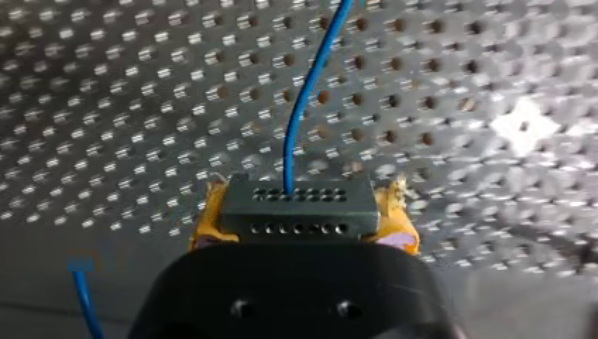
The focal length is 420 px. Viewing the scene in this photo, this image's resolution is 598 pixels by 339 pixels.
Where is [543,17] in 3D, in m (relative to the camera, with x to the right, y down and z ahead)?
(0.124, -0.079, 0.214)

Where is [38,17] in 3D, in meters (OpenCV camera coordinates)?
(-0.153, -0.093, 0.250)

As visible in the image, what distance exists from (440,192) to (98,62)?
0.215m

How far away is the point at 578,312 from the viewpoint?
9.70 inches

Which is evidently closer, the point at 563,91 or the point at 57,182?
the point at 563,91

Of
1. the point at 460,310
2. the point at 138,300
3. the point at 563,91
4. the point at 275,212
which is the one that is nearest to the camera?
the point at 275,212

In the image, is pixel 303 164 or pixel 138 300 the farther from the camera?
pixel 138 300

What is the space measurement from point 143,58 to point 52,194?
0.366 feet

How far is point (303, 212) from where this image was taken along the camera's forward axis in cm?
11.4

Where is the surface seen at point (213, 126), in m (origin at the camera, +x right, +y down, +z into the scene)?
(-0.050, -0.028, 0.253)

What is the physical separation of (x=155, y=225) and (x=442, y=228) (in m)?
0.178

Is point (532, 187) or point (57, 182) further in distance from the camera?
point (57, 182)

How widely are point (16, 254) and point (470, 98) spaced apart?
12.29 inches

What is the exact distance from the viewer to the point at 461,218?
244 mm

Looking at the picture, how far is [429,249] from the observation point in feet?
0.823

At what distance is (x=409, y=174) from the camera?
242 mm

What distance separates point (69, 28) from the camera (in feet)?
0.819

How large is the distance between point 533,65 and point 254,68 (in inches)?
5.84

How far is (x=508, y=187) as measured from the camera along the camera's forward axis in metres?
0.236

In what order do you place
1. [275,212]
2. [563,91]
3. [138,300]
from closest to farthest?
[275,212]
[563,91]
[138,300]

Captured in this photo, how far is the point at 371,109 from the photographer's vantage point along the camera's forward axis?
9.31 inches

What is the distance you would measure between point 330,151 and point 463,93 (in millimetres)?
78

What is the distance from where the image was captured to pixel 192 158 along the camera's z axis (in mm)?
260
